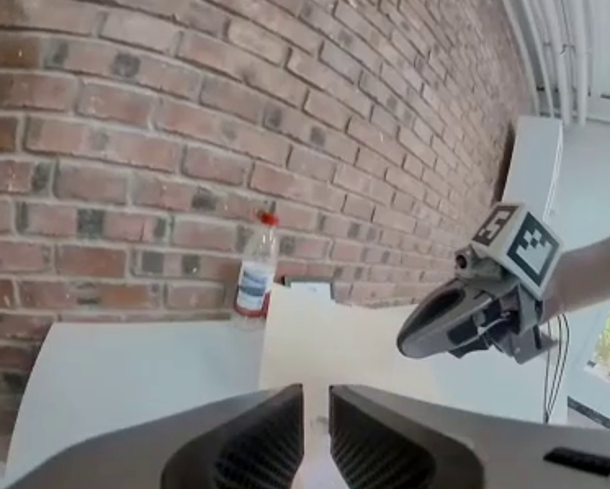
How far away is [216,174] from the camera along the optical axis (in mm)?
408

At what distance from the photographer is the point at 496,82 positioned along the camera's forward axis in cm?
96.8

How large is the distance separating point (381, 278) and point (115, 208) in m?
0.728

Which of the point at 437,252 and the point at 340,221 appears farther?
the point at 437,252

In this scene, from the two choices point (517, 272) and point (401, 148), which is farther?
point (401, 148)

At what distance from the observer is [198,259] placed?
0.427m

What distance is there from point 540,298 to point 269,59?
0.526 metres

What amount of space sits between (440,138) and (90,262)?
100.8cm

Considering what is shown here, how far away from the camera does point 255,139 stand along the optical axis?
0.430m

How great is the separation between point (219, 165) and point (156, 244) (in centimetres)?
17.0

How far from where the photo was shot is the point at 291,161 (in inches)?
19.07

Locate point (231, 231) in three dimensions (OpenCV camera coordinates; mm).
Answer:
(-137, -26, 452)

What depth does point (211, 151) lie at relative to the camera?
0.392 metres

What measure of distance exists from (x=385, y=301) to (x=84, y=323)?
84.0 centimetres

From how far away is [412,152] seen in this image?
0.701 m

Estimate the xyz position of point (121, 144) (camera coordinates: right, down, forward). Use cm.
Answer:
(-27.0, -15.3, 31.1)

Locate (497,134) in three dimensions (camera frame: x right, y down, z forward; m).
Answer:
(1.046, -0.625, 1.102)

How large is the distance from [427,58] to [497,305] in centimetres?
79.6

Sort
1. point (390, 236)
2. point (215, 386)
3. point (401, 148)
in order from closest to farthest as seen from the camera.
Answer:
point (215, 386) < point (401, 148) < point (390, 236)

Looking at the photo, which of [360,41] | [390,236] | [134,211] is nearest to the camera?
[134,211]

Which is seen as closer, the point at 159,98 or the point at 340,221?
the point at 159,98

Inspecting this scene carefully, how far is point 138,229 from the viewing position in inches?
14.00

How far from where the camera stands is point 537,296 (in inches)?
6.82
